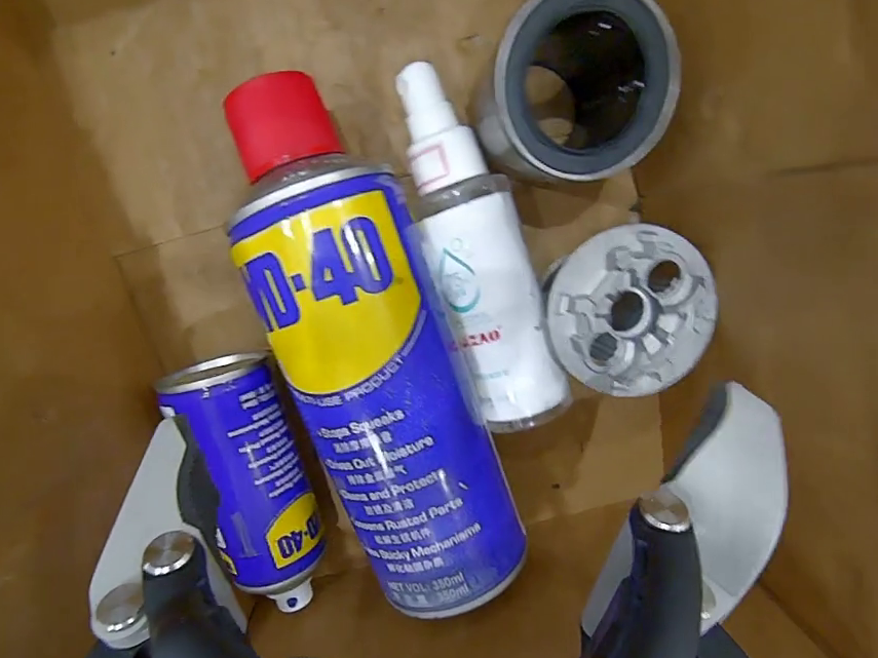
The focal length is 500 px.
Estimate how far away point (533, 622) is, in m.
0.188
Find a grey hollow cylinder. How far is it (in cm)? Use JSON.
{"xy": [586, 90], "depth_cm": 17.7}
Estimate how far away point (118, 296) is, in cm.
20.1
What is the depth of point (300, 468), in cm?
20.3
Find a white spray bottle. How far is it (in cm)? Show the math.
Pixel: (479, 280)
Opposite edges: (419, 62), (529, 427)
Span in the image = √((529 - 419)² + (427 - 62)²) = 381 px
Real span ≈ 13.7 cm
Distance from the camera = focal length · real span / span in the image = 500 · 13.7 / 381 = 18.0 cm
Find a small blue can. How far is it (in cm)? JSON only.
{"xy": [250, 475], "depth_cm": 18.7}
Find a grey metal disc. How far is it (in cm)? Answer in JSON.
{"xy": [631, 308], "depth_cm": 16.6}
